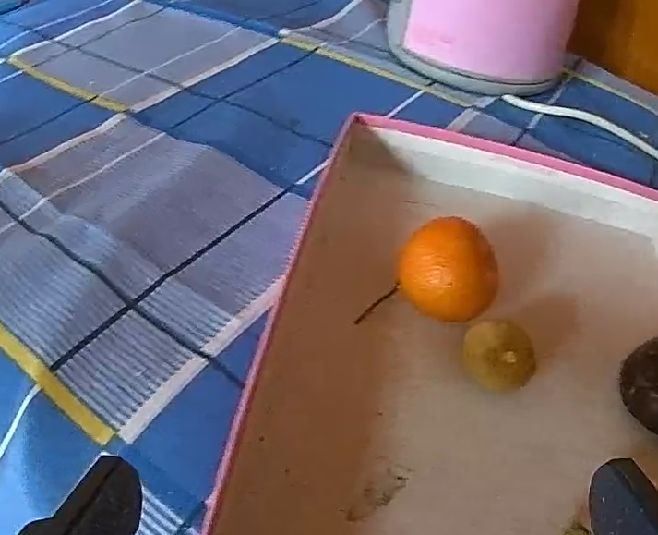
(1) Find the tray and give the pixel.
Solution: column 584, row 331
(2) The surface at column 178, row 188 or the surface at column 306, row 357, farther from camera?
Solution: The surface at column 178, row 188.
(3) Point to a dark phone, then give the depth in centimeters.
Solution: No dark phone visible.
(4) Point to a small yellow-green fruit.
Solution: column 498, row 356
